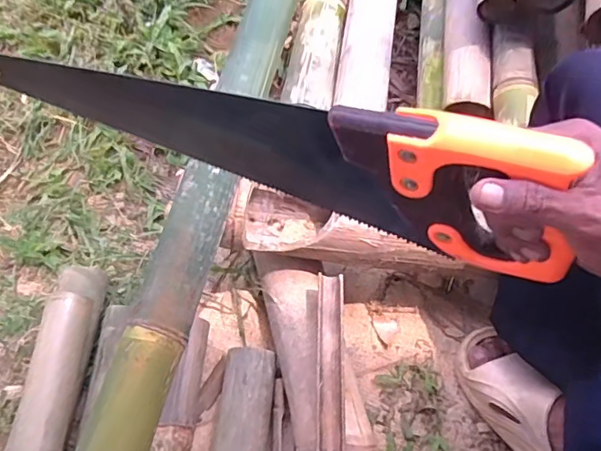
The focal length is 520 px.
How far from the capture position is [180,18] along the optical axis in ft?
3.166

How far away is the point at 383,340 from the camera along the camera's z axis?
681 mm

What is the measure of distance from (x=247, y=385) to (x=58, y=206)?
0.412m

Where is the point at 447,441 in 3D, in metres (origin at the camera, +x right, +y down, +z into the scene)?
(0.178, 0.260, 0.632)

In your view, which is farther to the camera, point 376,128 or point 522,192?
point 376,128

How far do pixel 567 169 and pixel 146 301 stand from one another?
1.209 feet

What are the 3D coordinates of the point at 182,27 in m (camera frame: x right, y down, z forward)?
(-0.218, -0.364, 0.964)

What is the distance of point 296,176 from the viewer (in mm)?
395

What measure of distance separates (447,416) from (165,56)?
72.0cm

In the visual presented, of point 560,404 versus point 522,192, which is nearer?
point 522,192

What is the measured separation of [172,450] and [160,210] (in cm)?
36.1

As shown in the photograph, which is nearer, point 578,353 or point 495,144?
point 495,144

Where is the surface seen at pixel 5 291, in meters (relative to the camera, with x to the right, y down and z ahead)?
(-0.423, 0.094, 0.749)

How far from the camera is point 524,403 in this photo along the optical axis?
570 millimetres

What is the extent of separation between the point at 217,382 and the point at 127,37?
63.7cm

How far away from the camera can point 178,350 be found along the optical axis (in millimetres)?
483

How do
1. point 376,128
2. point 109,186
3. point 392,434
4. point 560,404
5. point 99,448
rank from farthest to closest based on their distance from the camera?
point 109,186, point 392,434, point 560,404, point 99,448, point 376,128

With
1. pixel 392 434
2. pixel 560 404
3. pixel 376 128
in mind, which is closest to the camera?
pixel 376 128

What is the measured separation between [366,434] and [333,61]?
1.719 feet

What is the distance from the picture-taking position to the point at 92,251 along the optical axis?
30.08 inches

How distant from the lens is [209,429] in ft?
2.106

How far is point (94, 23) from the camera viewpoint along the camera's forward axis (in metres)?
0.961

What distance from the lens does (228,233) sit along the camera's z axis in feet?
2.005
